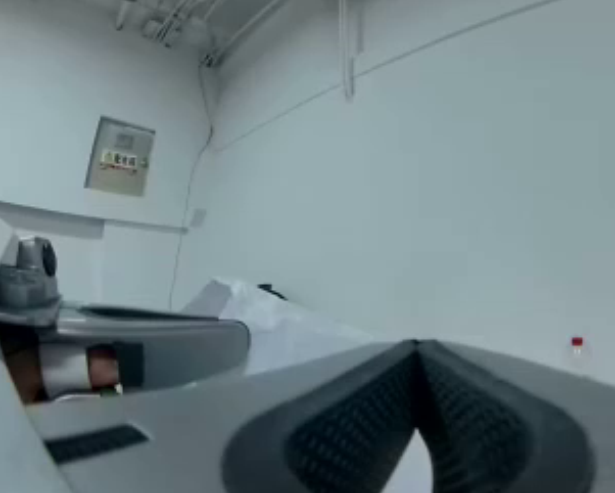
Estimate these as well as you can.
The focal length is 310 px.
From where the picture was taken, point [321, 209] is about 149.5 cm away.
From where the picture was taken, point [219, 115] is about 259.8 cm away.
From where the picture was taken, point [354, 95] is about 137.7 cm away.
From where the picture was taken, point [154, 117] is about 247.9 cm away.
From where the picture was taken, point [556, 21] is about 63.2 cm away.
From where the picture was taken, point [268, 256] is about 182.4 cm away.
